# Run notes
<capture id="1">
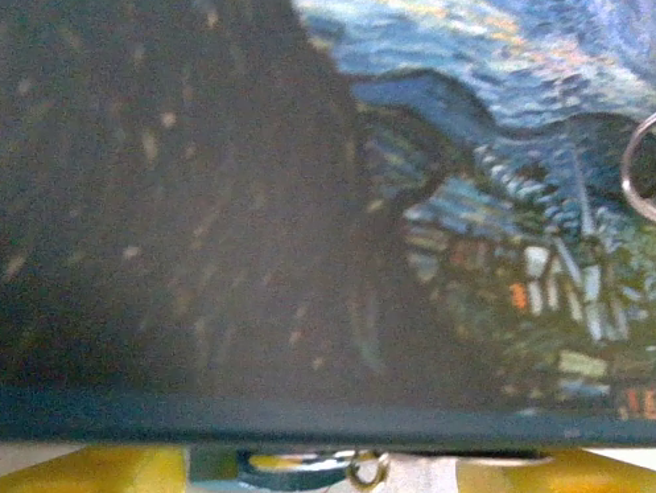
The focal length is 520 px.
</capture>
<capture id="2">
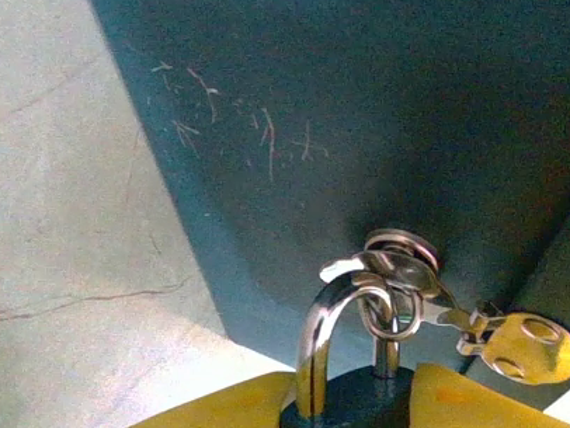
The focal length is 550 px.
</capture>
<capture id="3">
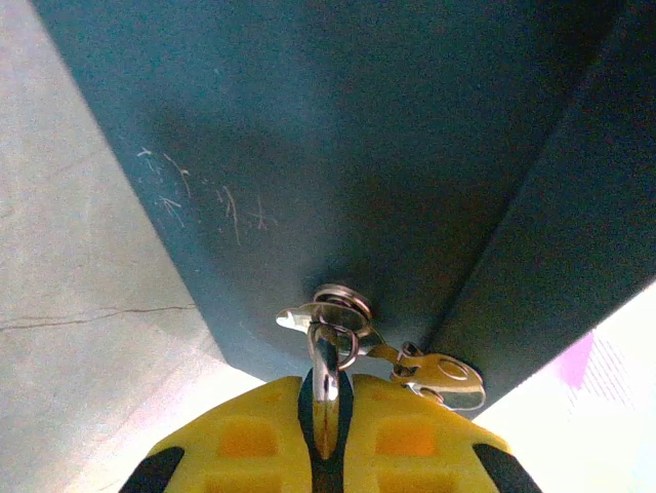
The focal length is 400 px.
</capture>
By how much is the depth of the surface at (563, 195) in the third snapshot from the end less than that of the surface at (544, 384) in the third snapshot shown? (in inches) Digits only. 21.9
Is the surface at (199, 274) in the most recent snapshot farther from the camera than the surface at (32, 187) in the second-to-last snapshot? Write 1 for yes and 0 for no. 1
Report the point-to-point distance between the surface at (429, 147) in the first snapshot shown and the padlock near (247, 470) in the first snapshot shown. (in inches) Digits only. 2.4
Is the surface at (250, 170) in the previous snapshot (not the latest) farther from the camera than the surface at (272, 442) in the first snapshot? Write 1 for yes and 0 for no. 1
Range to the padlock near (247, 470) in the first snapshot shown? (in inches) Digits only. 3.3
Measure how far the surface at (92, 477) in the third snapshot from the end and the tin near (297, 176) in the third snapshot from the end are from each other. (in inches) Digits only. 2.2
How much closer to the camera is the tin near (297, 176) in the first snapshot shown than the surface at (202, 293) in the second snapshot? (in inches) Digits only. 3.3
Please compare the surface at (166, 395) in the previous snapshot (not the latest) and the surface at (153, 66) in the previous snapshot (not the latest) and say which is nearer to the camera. surface at (153, 66) in the previous snapshot (not the latest)
